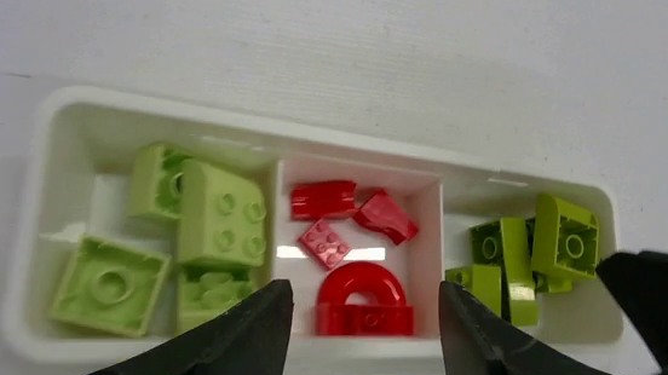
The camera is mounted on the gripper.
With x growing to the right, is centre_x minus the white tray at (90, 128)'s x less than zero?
no
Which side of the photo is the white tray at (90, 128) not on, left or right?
right
